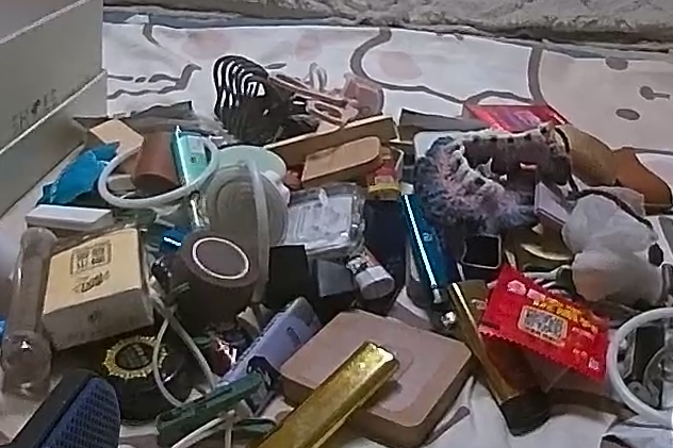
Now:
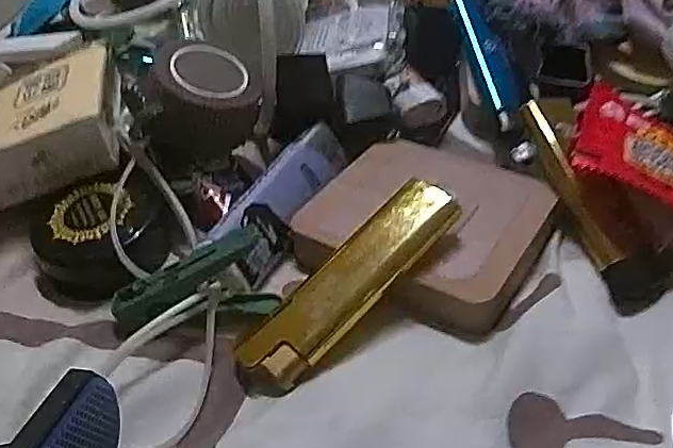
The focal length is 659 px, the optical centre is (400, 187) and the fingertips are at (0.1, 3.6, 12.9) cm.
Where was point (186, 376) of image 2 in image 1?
out of view
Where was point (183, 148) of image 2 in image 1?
[200, 312]
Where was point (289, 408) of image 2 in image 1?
out of view
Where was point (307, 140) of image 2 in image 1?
[291, 310]
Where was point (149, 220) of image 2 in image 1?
[180, 366]
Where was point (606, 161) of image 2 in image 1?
[503, 329]
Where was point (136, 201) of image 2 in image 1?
[169, 351]
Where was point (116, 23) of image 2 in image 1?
[140, 205]
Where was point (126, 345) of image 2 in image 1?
out of view
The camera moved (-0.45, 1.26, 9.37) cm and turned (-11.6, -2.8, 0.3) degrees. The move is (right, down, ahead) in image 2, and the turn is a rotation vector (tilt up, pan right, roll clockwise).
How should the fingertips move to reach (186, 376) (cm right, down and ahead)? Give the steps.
In image 1: out of view, so can't triangulate
Depth by eye ~ 17.2 cm
Right of the camera ~ -6.0 cm
Down from the camera ~ 5.3 cm
From the fingertips = (right, down, depth) - fingertips = (-6.0, 5.3, 17.2) - (0.1, 3.6, 12.9) = (-6.1, 1.7, 4.3) cm
Between the fingers? no
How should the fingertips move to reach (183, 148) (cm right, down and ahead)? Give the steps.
In image 1: (200, 312)
Lens distortion: small
With the camera's turn undone = (200, 312) rotated by (11.6, 2.8, -0.3) degrees = (238, 177)
Shift in x = 238 - 183 = 55 px
Pixels from centre = 238 - 400 = -162 px
Depth = (focal length * move right - pixels from centre * move ahead) / shift = (659 * (-0.45) - (-162) * 9.37) / 55 = (-296.55 - (-1517.94)) / 55 = 1221.39 / 55 = 22.2 cm
Right of the camera ~ -7.6 cm
Down from the camera ~ -1.4 cm
From the fingertips = (right, down, depth) - fingertips = (-7.6, -1.4, 22.2) - (0.1, 3.6, 12.9) = (-7.7, -5.0, 9.3) cm
Between the fingers? no
